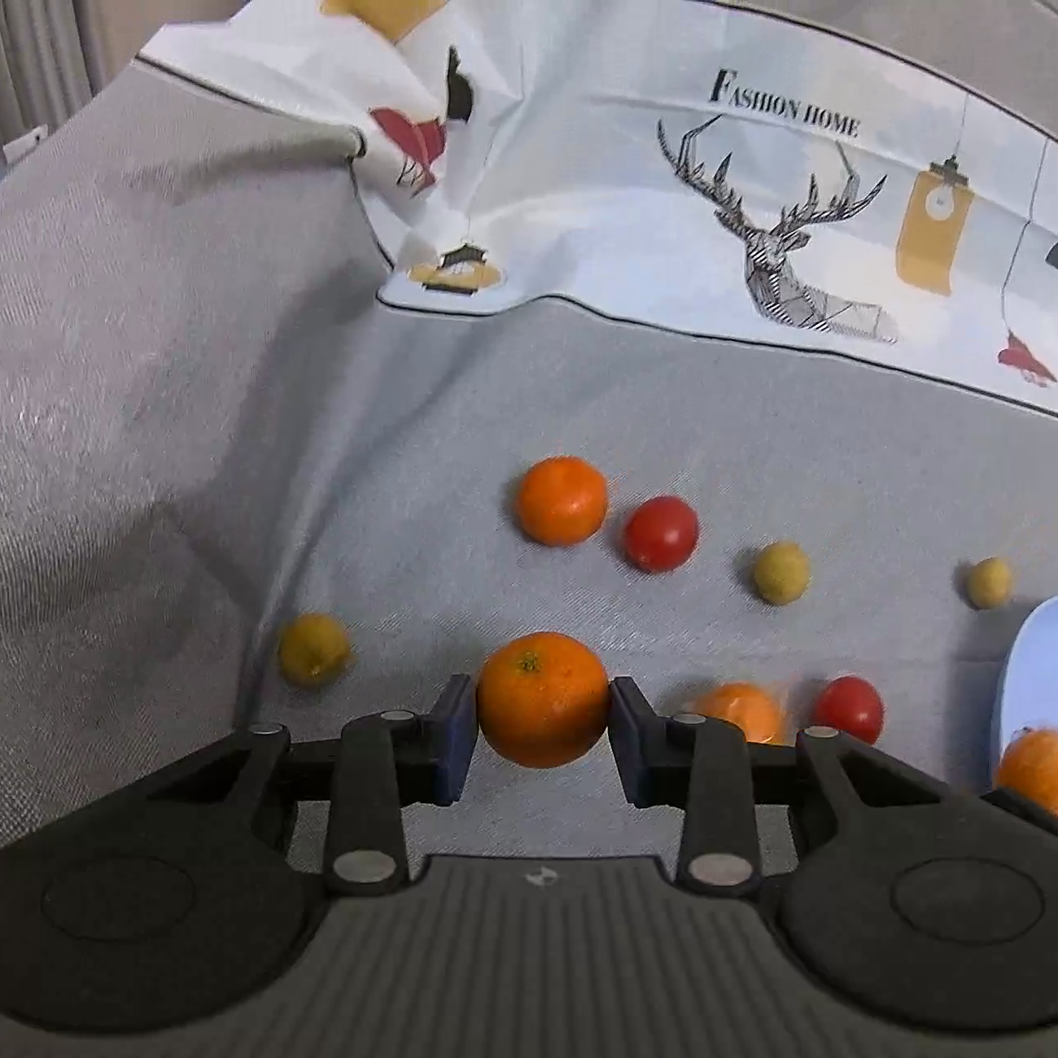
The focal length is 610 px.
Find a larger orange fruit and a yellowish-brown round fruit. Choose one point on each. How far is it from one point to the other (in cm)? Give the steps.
Larger orange fruit: pixel (542, 692), depth ≈ 13.5 cm
Yellowish-brown round fruit: pixel (316, 644), depth ≈ 21.0 cm
Difference in the image plane ≈ 8.4 cm
Depth difference = 21.0 − 13.5 = 7.5 cm
Straight-line distance = √(difference in the image plane² + depth difference²) = √(8.4² + 7.5²) = 11.3 cm
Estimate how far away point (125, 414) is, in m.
0.122
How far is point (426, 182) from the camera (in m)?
0.306
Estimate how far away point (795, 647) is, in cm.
24.9
